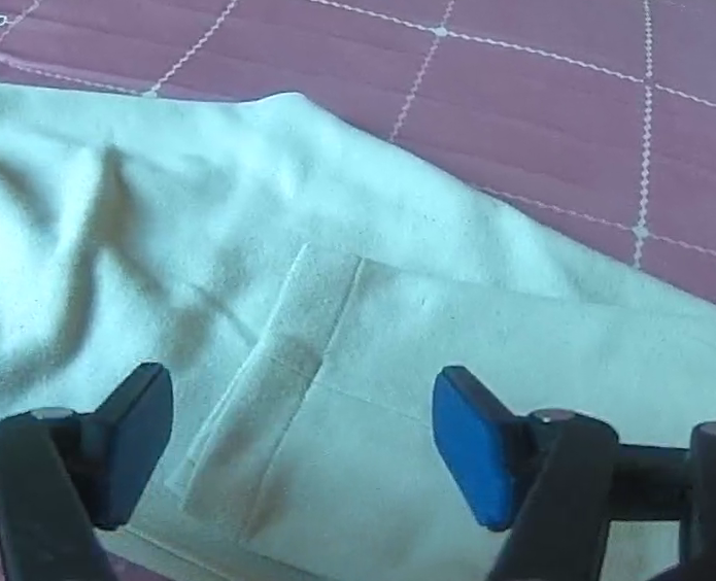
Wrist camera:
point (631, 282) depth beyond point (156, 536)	97 mm
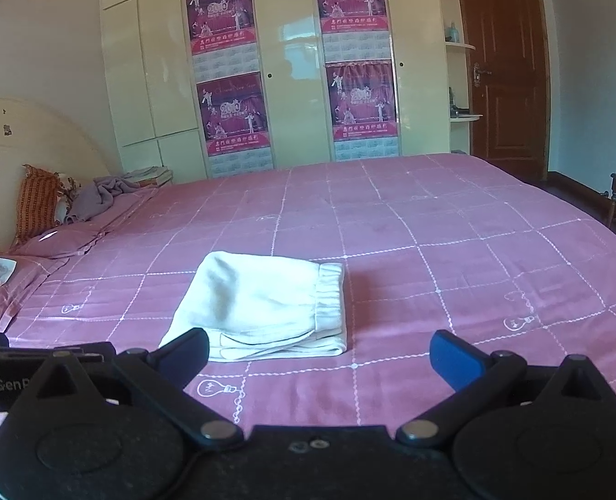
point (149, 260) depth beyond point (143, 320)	194 mm
